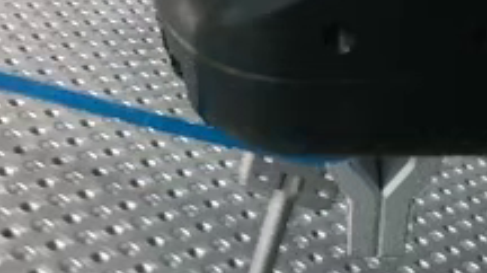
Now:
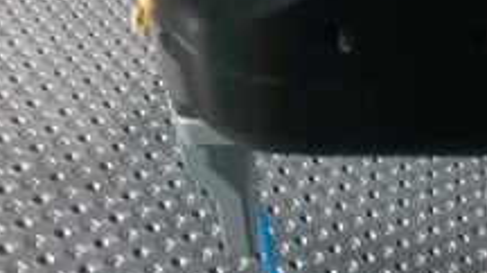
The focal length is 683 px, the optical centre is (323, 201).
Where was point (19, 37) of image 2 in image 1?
out of view
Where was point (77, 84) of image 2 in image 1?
out of view
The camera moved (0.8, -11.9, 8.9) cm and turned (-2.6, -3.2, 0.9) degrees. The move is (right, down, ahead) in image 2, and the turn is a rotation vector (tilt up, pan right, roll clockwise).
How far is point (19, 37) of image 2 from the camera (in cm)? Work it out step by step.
Match in image 1: out of view, so can't triangulate
Estimated depth: about 47.6 cm
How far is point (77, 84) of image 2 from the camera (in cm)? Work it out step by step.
Match in image 1: out of view, so can't triangulate
Estimated depth: about 45.2 cm
